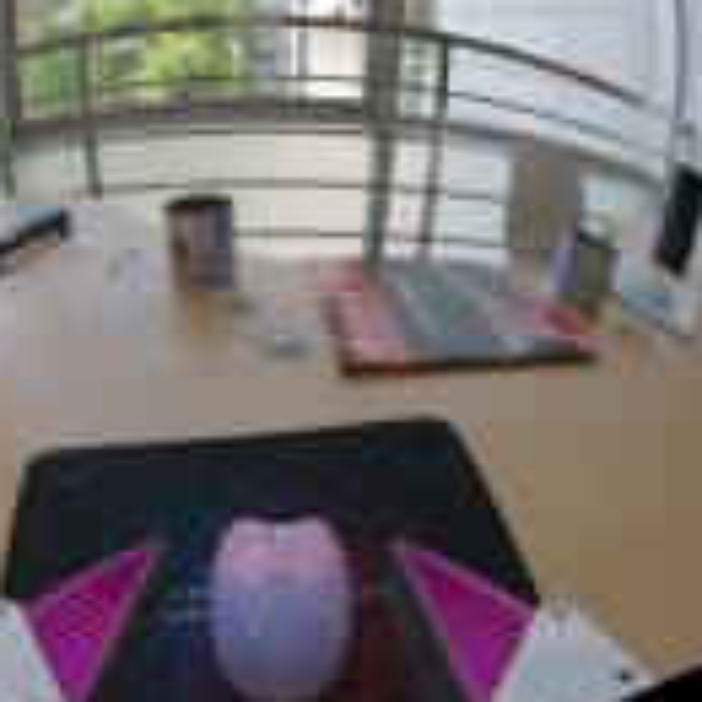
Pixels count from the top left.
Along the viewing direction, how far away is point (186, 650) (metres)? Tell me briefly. Roughly 0.18m from the viewpoint.
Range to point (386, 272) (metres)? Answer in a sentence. It's about 0.53m away.
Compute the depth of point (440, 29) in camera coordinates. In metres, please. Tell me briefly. Somewhere near 1.39m.
